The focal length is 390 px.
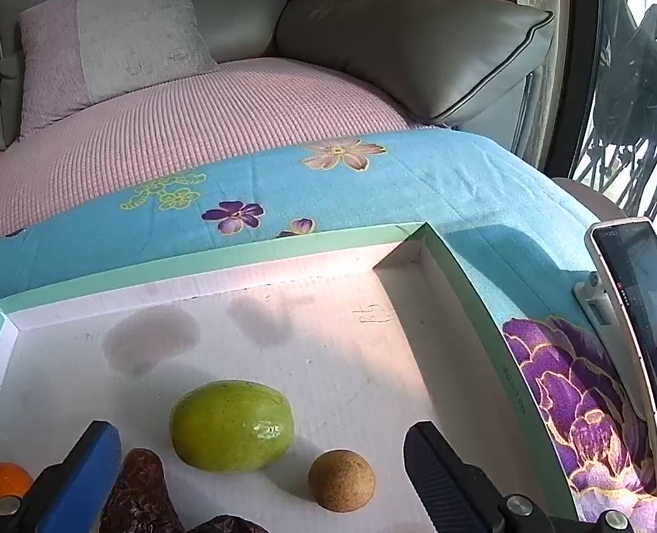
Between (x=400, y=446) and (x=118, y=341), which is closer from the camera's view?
(x=400, y=446)

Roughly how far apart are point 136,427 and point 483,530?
164 millimetres

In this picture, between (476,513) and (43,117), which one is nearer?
(476,513)

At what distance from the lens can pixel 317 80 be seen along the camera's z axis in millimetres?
547

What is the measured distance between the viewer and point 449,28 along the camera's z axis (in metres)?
0.456

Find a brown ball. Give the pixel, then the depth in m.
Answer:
[341, 481], 0.128 m

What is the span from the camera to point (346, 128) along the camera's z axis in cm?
45.8

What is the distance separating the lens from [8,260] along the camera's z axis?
0.869 ft

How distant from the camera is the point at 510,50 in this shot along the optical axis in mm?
442

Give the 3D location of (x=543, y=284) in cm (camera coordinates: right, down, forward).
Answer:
(14.9, 0.7, 23.7)

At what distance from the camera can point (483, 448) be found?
0.157 metres

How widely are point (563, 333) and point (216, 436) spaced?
0.660ft

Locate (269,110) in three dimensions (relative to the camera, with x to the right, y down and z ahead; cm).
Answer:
(-6.8, -20.0, 46.1)

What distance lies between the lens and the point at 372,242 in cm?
23.4

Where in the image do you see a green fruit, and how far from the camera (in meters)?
(231,424), 0.131 meters

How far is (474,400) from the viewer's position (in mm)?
175

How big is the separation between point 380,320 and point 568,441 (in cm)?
12.5

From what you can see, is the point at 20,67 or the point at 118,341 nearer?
the point at 118,341

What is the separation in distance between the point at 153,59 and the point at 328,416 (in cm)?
69.8
